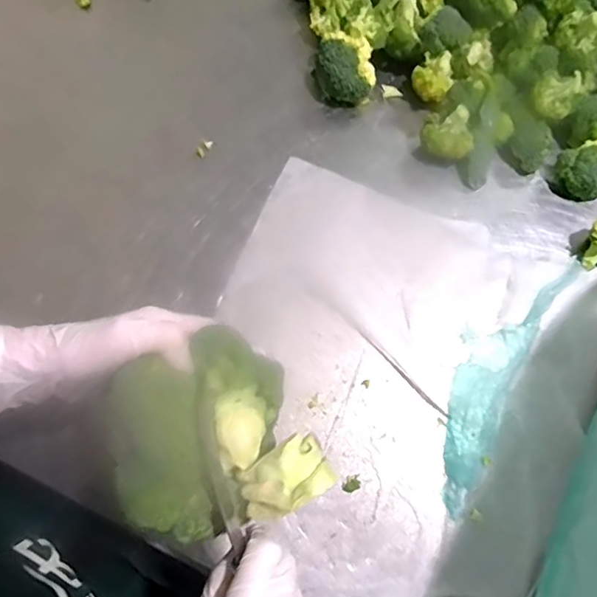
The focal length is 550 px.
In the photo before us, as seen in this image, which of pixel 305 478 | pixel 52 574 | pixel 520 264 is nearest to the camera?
pixel 52 574

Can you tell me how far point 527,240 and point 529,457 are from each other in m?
0.22

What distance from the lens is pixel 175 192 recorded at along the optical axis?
59.5cm

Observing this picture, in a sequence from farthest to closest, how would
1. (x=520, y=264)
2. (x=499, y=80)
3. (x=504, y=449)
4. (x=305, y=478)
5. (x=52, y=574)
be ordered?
(x=499, y=80) > (x=520, y=264) > (x=504, y=449) > (x=305, y=478) > (x=52, y=574)

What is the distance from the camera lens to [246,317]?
548mm

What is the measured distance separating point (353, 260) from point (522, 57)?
290 millimetres

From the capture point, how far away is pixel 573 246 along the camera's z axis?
1.879 feet

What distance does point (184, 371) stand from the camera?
34.9cm

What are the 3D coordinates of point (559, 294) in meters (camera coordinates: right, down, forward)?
(0.266, -0.004, 0.546)

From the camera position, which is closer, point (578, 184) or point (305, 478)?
point (305, 478)

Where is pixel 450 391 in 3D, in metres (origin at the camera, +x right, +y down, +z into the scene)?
(0.147, 0.090, 0.520)

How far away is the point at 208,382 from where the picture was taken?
36.5 centimetres

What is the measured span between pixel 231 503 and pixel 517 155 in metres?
0.47

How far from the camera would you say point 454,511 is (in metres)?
0.49

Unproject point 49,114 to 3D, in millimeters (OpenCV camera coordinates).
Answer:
(-272, -201, 616)

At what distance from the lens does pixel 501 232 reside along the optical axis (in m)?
0.56

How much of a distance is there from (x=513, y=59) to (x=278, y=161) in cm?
28.1

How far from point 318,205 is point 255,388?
0.854ft

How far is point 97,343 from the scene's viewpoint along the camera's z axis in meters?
0.34

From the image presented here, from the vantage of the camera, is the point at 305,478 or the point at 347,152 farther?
the point at 347,152

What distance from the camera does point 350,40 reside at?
578 mm

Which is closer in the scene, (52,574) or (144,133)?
(52,574)

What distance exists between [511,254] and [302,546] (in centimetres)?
35.2
